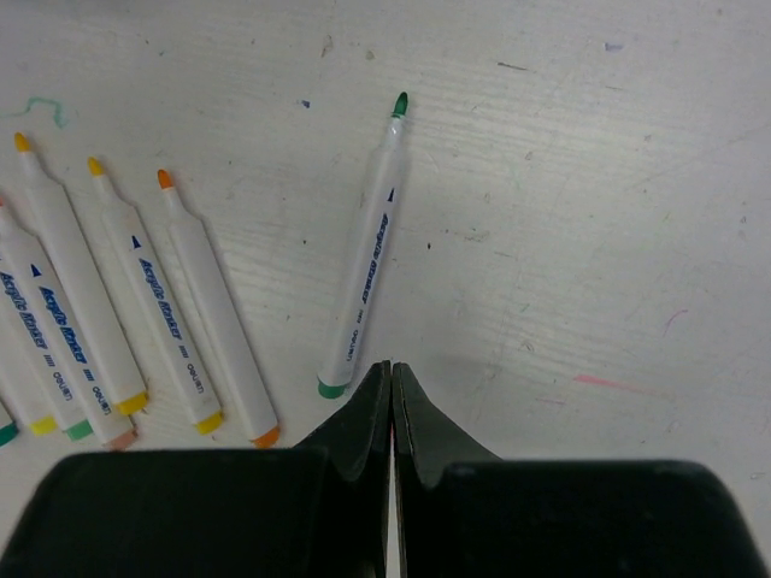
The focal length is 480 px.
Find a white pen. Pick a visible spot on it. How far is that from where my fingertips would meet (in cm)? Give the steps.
Where the fingertips would meet: pixel (390, 353), depth: about 14.9 cm
White pen: pixel (129, 240), depth: about 17.4 cm
Forward = object depth - fingertip depth = 17.4 - 14.9 = 2.5 cm
Right of the fingertips: about -9.7 cm
Down from the fingertips: about -3.9 cm
Total distance = sqrt(forward^2 + right^2 + down^2) = sqrt(2.5^2 + (-9.7)^2 + (-3.9)^2) = 10.7 cm
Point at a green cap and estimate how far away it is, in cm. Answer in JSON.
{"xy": [78, 430], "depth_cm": 19.3}
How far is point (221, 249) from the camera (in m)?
0.179
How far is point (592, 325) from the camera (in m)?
0.175
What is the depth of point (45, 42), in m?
0.167
